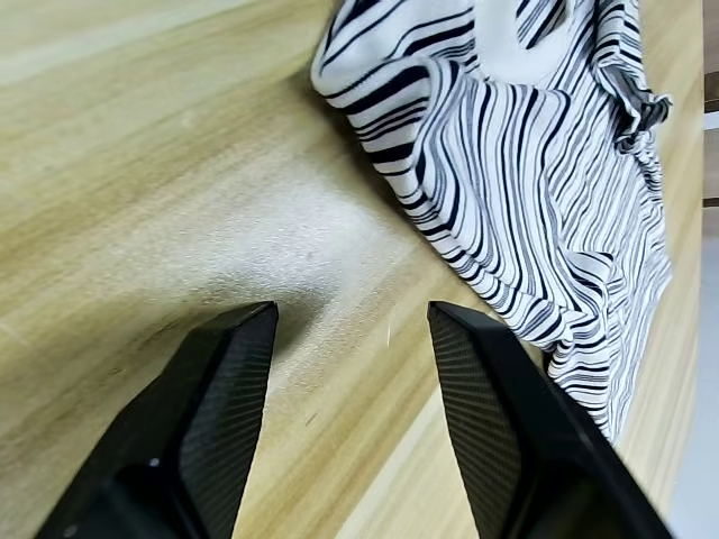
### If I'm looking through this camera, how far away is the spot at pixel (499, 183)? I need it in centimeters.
Roughly 16.2 centimeters.

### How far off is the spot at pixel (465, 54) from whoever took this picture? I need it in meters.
Its depth is about 0.127 meters.

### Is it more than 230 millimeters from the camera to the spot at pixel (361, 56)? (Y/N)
N.

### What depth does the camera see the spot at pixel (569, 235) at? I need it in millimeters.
Looks like 222 millimeters.

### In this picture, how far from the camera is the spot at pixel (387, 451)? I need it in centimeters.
I'd estimate 14.0 centimeters.

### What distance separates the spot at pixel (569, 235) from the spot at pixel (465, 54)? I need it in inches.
Around 5.7 inches, point to point.

